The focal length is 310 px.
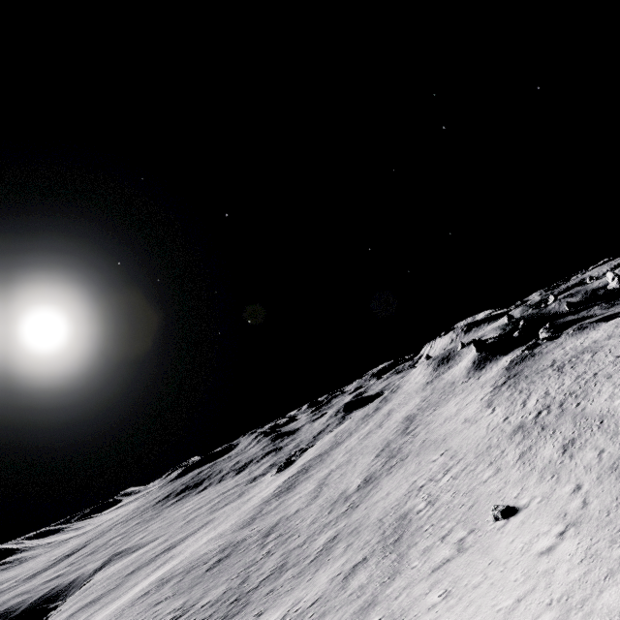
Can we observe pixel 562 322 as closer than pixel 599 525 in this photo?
No

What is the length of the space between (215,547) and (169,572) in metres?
8.28

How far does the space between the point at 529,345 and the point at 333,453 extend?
50.7 m

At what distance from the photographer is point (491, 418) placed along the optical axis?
114 feet

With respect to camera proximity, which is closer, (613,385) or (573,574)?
(573,574)

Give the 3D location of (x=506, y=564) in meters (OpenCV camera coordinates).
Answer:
(8.67, 11.24, 13.70)

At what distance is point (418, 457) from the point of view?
124 feet

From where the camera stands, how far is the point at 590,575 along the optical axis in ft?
33.3

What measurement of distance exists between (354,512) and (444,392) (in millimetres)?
36365

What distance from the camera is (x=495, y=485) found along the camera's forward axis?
21516mm

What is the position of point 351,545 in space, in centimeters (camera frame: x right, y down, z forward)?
(367, 2101, 2761)

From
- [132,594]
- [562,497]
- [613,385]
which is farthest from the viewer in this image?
[132,594]

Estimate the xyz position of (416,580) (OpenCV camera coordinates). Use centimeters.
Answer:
(582, 1485, 1700)

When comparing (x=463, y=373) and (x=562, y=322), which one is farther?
(x=562, y=322)

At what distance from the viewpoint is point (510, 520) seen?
658 inches

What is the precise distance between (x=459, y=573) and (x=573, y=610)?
712 centimetres

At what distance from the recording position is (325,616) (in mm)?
19656

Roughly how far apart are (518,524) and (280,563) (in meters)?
25.9

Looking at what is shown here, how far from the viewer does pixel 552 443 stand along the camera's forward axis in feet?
70.3

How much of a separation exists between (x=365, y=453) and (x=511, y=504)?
132 ft

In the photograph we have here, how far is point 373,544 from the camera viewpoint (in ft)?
83.4

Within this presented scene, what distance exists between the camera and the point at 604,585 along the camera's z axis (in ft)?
31.1

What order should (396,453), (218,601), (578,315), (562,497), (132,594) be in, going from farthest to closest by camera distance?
(578,315)
(132,594)
(396,453)
(218,601)
(562,497)
